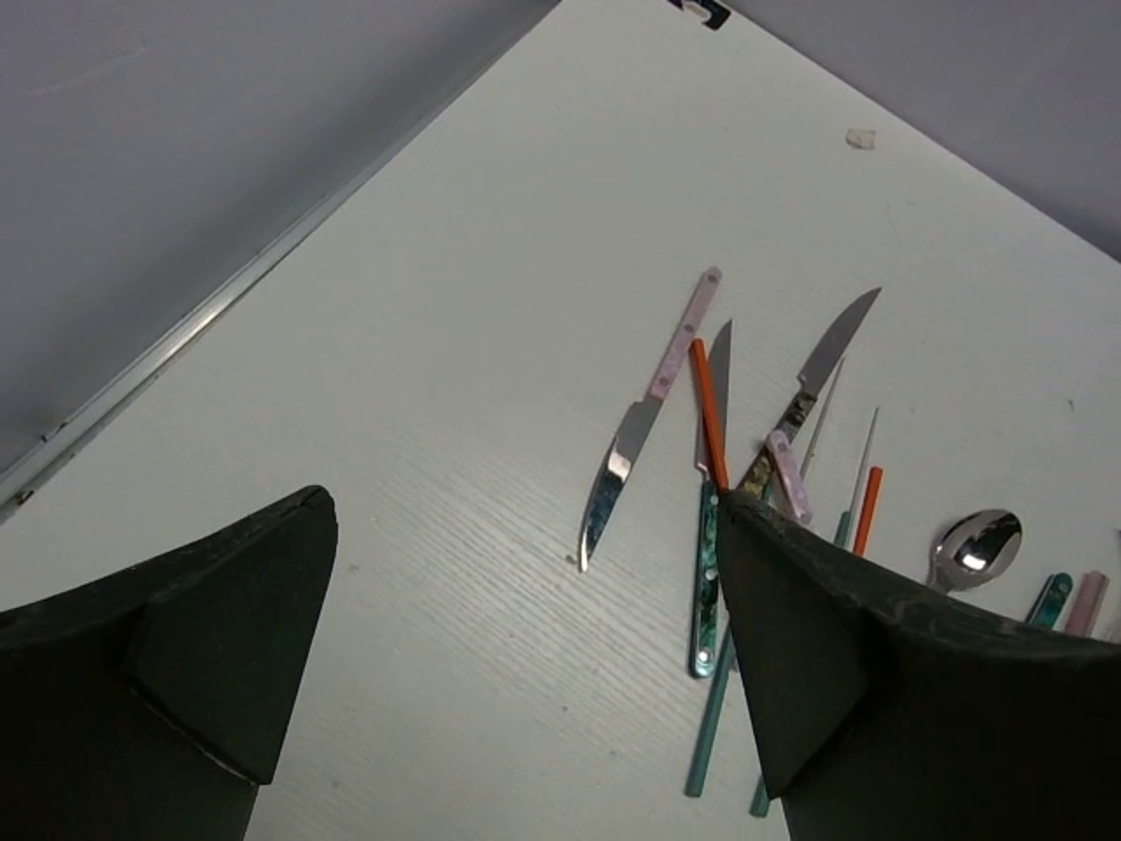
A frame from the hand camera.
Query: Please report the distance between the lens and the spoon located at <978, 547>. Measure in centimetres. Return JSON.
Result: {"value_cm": 42.6}
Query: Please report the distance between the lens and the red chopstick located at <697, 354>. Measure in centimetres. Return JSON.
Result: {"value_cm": 45.4}
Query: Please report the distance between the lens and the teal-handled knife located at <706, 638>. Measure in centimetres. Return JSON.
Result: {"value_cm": 38.8}
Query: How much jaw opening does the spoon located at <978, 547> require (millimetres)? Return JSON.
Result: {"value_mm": 38}
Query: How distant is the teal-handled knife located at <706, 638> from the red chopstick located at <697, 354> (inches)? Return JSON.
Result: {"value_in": 7.1}
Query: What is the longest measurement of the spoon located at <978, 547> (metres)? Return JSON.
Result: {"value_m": 0.063}
